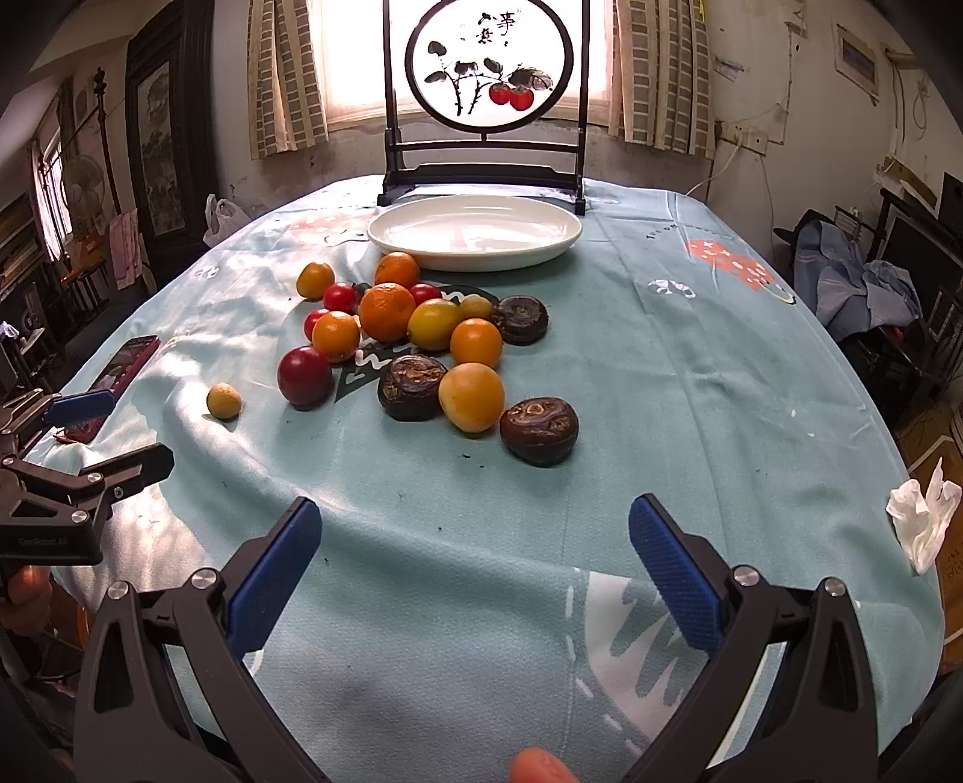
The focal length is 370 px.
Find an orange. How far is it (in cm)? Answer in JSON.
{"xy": [386, 308], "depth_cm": 26.5}
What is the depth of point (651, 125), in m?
0.75
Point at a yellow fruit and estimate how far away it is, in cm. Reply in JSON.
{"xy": [222, 398], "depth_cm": 21.7}
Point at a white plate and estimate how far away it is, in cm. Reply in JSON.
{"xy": [449, 232], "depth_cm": 45.0}
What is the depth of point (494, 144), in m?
0.55
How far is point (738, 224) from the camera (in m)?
0.98
